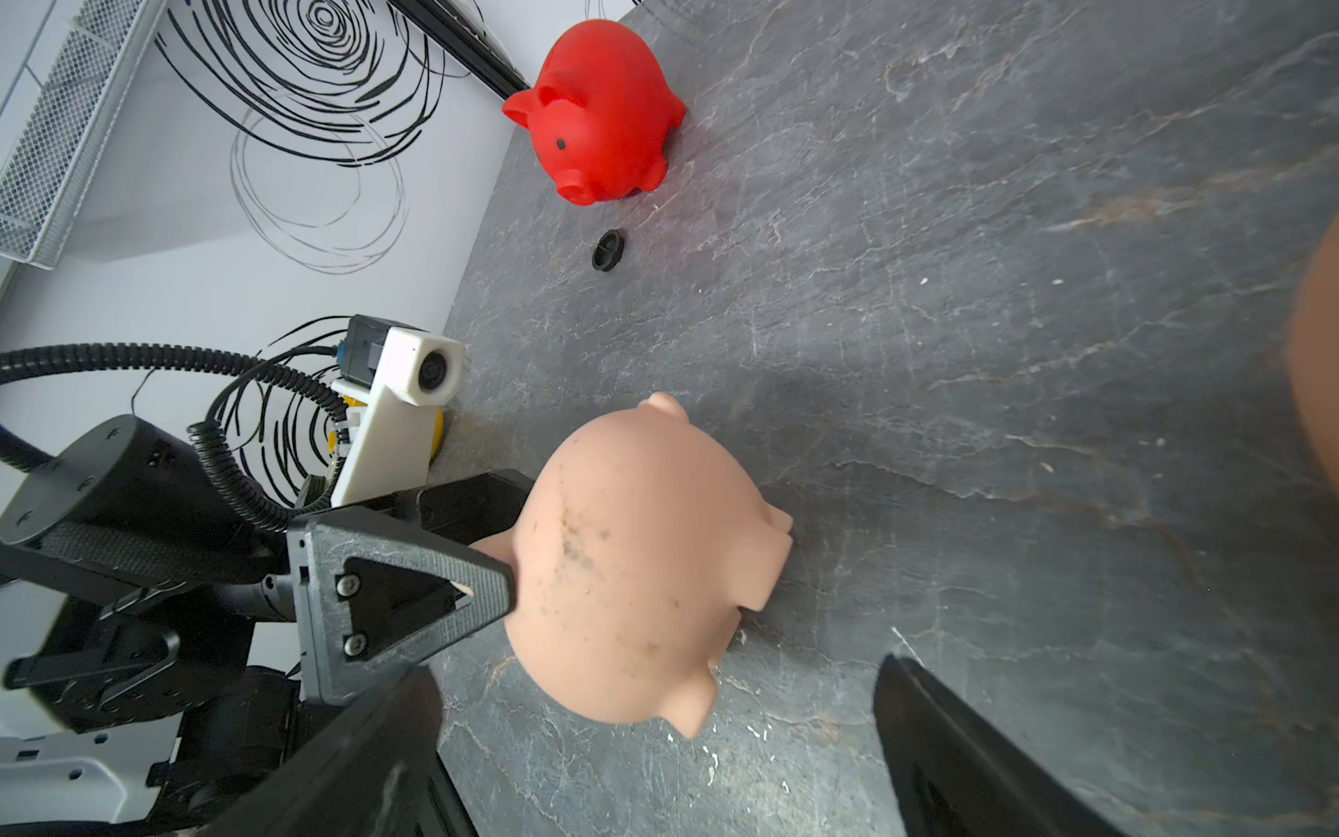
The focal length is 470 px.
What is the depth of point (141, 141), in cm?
51.0
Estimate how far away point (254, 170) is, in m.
0.572
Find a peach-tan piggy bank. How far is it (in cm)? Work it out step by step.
Location: (648, 542)
Endpoints: (543, 689), (737, 463)
Apparent span = √((737 − 543)² + (689 − 463)²) = 298 px
Actual span ≈ 9.9 cm
Depth = focal length × actual span ÷ apparent span = 470 × 9.9 ÷ 298 = 15.6 cm
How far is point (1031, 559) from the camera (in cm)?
15.6
